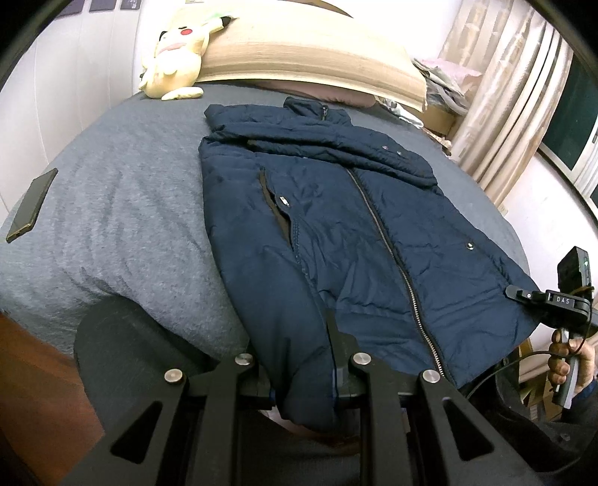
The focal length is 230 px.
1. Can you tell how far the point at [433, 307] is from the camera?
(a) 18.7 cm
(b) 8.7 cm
(a)
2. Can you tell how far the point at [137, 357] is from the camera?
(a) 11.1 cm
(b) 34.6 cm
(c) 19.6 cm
(a)
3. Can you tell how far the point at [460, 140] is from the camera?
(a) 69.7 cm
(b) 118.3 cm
(b)
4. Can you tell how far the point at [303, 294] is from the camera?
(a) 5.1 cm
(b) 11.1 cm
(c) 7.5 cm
(b)
